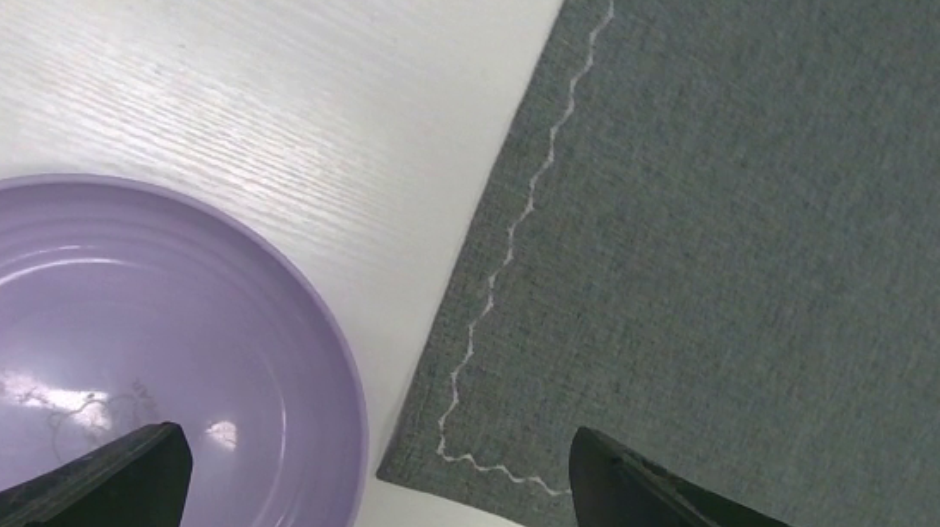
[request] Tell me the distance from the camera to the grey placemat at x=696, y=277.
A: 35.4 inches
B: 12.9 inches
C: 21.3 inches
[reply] B: 12.9 inches
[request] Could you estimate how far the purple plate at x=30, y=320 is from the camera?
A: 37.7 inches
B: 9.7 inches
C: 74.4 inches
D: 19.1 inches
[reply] B: 9.7 inches
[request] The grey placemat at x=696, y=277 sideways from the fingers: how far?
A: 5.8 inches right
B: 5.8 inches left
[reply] A: 5.8 inches right
